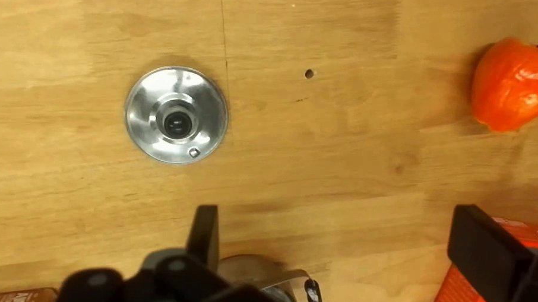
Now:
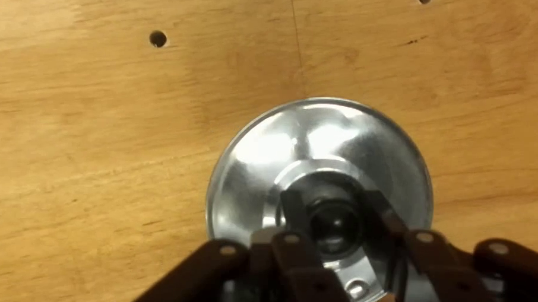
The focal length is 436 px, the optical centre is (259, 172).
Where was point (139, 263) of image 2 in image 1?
[120, 217]
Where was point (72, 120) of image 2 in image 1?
[83, 130]
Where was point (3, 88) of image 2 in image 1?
[40, 108]
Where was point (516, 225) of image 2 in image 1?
[354, 210]
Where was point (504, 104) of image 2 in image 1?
[352, 141]
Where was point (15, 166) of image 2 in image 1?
[45, 155]
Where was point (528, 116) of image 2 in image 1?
[366, 148]
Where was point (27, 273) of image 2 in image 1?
[48, 218]
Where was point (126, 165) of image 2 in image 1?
[116, 159]
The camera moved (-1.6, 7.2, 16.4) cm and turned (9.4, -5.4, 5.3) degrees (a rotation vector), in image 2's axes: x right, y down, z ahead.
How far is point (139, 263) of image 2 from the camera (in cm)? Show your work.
Same point in image 1: (120, 217)
Lens distortion: small
Corrected for the turn = (120, 217) rotated by (-9.4, 5.4, -5.3) degrees = (168, 300)
Disparity in y = 300 - 263 = 37 px
Pixels from centre = 300 - 172 = 128 px
Depth = (focal length * move down - pixels from centre * move ahead) / disparity = (436 * 7.2 - 128 * 16.4) / 37 = (3139.2 - 2099.2) / 37 = 1040 / 37 = 28.1 cm
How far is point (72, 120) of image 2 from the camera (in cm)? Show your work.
Same point in image 1: (83, 130)
Lens distortion: small
Corrected for the turn = (83, 130) rotated by (-9.4, 5.4, -5.3) degrees = (129, 216)
Disparity in y = 216 - 120 = 96 px
Pixels from centre = 216 - 172 = 44 px
Depth = (focal length * move down - pixels from centre * move ahead) / disparity = (436 * 7.2 - 44 * 16.4) / 96 = (3139.2 - 721.6) / 96 = 2417.6 / 96 = 25.2 cm
